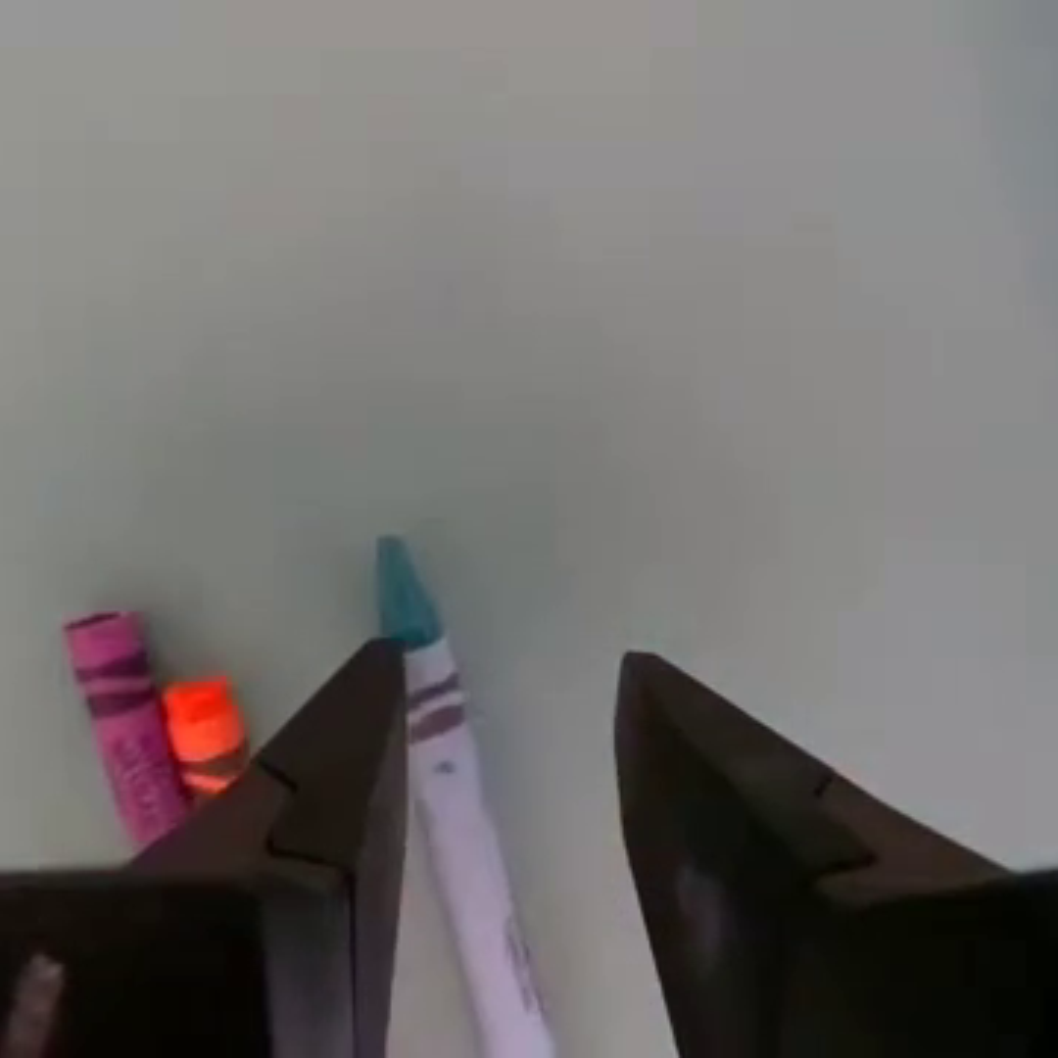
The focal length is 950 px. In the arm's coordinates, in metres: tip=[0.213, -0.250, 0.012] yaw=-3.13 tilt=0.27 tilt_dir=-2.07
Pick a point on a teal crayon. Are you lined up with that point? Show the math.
Teal crayon: at (445, 753)
Spot straight below the gripper: (518, 693)
Error right in the image ≈ -0.010 m
Error up in the image ≈ -0.004 m
Image right, in the arm's axes = (cos(yaw), sin(yaw)) = (cos(-3.13), sin(-3.13)) = (-1.000, -0.012)
Image up, in the arm's axes = (-sin(yaw), cos(yaw)) = (0.012, -1.000)
Move = error right × image right + error up × image up = -0.010 × (-1.000, -0.012) + (-0.004) × (0.012, -1.000) = (0.010, 0.004) m
Goal = tip + move = (0.213, -0.250) + (0.010, 0.004) = (0.223, -0.246) m
Length of the move = √(0.010² + 0.004²) = 0.011 m
Lined up (within 0.02 m)? 0.011 < 0.02, so yes
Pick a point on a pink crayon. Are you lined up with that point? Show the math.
Pink crayon: at (116, 715)
Spot straight below the gripper: (518, 693)
Error right in the image ≈ -0.043 m
Error up in the image ≈ 0.001 m
Image right, in the arm's axes = (cos(yaw), sin(yaw)) = (cos(-3.13), sin(-3.13)) = (-1.000, -0.012)
Image up, in the arm's axes = (-sin(yaw), cos(yaw)) = (0.012, -1.000)
Move = error right × image right + error up × image up = -0.043 × (-1.000, -0.012) + 0.001 × (0.012, -1.000) = (0.043, 0.000) m
Goal = tip + move = (0.213, -0.250) + (0.043, 0.000) = (0.256, -0.250) m
Length of the move = √(0.043² + 0.000²) = 0.043 m
Lined up (within 0.02 m)? 0.043 ≥ 0.02, so no
